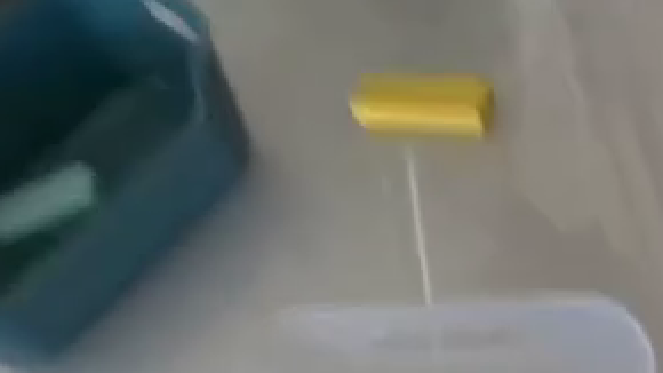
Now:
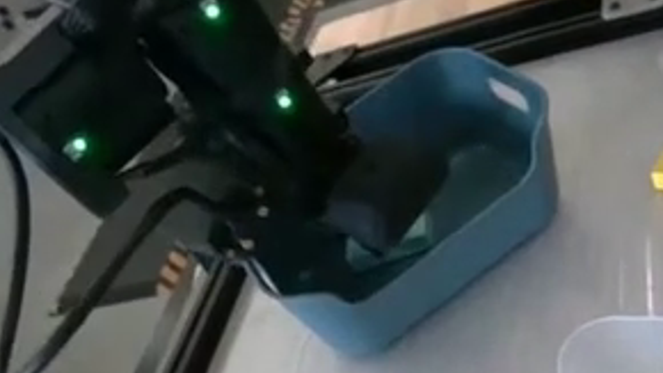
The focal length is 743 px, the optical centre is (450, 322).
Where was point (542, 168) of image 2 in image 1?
[217, 110]
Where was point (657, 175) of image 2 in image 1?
[356, 108]
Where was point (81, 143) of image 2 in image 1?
moved
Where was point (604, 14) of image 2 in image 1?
out of view
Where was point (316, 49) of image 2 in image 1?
out of view
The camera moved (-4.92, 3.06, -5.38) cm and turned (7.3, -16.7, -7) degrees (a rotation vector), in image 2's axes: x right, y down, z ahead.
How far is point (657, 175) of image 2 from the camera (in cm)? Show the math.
In image 1: (356, 108)
Lens distortion: small
With the camera's turn undone = (356, 108) rotated by (-7.3, 16.7, 7) degrees = (594, 210)
Shift in x = 594 - 657 = -63 px
Pixels from centre = 594 - 450 = 144 px
Depth = (focal length × move right - pixels from centre × move ahead) / shift = (743 × (-4.92) - 144 × (-5.38)) / (-63) = (-3655.56 - (-774.72)) / (-63) = -2880.84 / (-63) = 45.7 cm
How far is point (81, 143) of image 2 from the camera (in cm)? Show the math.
In image 1: it moved, so can't triangulate
Depth ≈ 31.4 cm
